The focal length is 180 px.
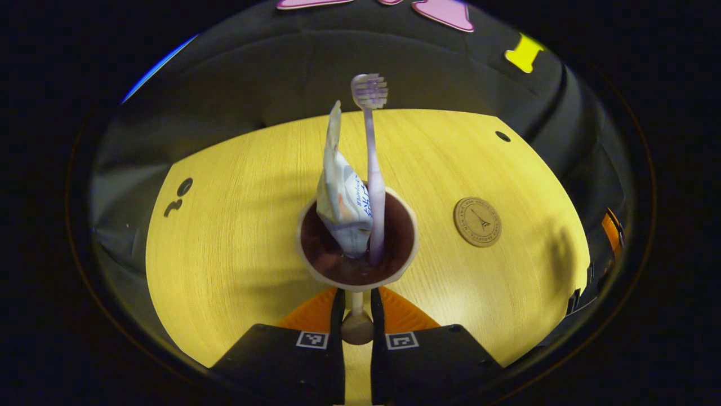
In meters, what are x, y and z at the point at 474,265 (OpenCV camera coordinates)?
(0.159, 0.091, 0.203)

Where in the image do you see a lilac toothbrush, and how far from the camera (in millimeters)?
[372,170], 109 millimeters

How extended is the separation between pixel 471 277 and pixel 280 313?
9.90 inches

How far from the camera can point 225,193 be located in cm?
25.0

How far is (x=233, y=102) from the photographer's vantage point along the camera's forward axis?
0.710 ft

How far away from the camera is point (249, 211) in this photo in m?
0.235

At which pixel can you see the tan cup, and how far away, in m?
(321, 254), 0.113 m

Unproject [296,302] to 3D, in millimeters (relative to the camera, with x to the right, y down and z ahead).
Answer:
(-76, 128, 177)

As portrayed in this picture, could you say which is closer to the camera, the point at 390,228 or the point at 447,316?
the point at 390,228

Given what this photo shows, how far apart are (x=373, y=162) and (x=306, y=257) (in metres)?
0.077

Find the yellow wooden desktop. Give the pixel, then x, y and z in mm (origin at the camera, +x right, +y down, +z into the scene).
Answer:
[237, 237], at (-176, 48, 214)

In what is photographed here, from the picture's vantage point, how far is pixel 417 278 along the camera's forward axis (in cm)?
19.7

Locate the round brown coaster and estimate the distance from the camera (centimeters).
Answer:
(477, 221), 23.5 centimeters

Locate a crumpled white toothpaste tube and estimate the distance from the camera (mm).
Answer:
(343,198), 92 mm

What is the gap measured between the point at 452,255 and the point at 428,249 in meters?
0.037

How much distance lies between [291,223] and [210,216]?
0.158 m

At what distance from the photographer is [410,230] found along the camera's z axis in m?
0.109

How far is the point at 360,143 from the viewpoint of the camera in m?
0.311

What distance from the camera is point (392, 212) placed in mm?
119

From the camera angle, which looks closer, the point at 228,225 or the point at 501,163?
the point at 228,225

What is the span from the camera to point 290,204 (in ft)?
0.799

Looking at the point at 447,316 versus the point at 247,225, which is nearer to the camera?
the point at 447,316
